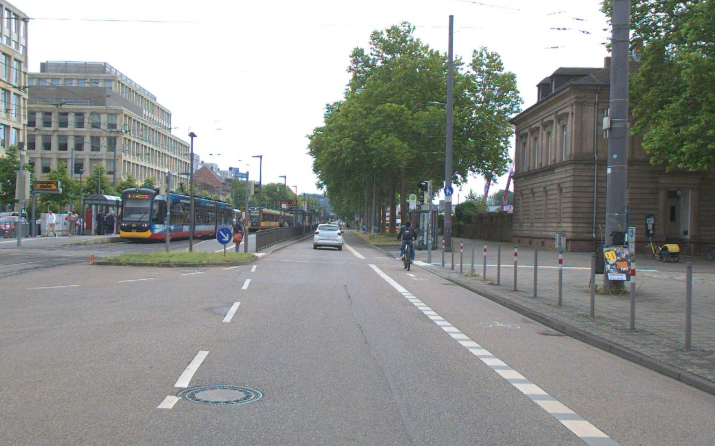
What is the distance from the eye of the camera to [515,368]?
8907 millimetres

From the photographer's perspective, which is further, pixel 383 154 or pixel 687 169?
pixel 383 154

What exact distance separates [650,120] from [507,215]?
2403cm

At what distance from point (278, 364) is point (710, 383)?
15.2 feet

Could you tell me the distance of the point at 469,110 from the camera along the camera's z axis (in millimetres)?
63737

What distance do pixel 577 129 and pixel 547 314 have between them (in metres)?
34.8

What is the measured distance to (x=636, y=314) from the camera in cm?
1411

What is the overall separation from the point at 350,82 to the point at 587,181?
32914 mm

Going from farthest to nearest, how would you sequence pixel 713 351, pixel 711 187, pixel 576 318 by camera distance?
pixel 711 187 → pixel 576 318 → pixel 713 351

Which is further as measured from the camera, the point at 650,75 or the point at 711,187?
the point at 711,187

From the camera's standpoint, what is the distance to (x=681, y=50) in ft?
122

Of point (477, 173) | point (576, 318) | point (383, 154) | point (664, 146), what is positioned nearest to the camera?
point (576, 318)

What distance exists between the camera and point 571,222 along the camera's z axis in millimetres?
46771

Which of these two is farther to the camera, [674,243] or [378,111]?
[378,111]

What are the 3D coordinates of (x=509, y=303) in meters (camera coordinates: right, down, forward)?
(3.26, 1.65, 16.38)

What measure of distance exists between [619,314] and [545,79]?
146ft

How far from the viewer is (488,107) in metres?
64.4

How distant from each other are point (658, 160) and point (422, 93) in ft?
94.1

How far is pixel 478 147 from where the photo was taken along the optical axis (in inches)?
2647

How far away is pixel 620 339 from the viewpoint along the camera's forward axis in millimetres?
11156

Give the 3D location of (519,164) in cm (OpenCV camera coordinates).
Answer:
(1300, -445, 6105)

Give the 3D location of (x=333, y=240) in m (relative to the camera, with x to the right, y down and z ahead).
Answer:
(-1.44, 1.02, 44.81)

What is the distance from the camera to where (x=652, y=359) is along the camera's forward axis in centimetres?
953
